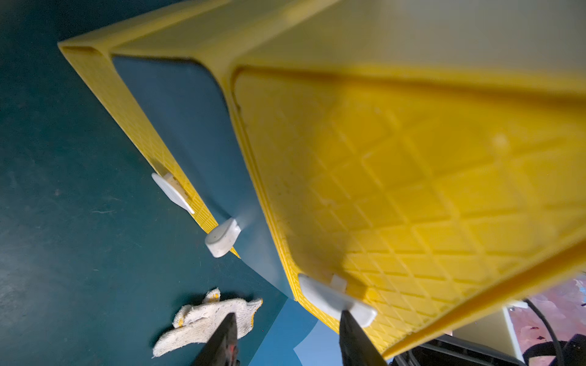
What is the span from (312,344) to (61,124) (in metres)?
0.69

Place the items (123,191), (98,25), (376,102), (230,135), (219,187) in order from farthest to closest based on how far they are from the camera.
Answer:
(123,191), (98,25), (219,187), (230,135), (376,102)

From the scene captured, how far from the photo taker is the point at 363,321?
8.8 centimetres

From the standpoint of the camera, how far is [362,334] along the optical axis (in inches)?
3.00

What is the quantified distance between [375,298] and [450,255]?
1.60 inches

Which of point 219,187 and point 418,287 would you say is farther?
point 219,187

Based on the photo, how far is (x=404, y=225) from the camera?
0.180 ft

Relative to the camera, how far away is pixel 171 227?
22.7 cm

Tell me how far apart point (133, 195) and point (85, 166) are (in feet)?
0.13

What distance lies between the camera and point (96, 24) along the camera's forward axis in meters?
0.13

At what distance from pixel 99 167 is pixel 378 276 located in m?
0.20

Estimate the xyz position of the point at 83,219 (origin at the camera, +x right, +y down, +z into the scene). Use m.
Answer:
(-0.163, 0.018, 0.161)

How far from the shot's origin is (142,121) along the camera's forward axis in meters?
0.11

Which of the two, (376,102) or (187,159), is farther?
(187,159)

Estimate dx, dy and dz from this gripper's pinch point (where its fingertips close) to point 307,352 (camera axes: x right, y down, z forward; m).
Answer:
(0.049, 0.376, 0.497)

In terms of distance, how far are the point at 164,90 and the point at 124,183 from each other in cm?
14.2

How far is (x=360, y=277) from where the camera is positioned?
82mm

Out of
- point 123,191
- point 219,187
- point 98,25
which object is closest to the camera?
point 219,187

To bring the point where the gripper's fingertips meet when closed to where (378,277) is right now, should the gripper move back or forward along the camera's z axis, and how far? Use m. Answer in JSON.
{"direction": "back", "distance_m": 0.020}

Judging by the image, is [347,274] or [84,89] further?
[84,89]

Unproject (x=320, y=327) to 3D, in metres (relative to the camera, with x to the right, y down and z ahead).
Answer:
(0.092, 0.373, 0.617)

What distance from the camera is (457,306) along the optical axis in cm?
6.3

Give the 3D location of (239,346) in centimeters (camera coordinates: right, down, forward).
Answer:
(-11.9, 33.4, 48.3)

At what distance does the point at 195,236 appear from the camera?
10.23 inches

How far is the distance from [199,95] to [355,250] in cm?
7.0

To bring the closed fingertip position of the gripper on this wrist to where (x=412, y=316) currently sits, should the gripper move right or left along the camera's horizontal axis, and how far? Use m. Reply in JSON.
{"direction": "right", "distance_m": 0.048}

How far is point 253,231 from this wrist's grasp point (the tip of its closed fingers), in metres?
0.04
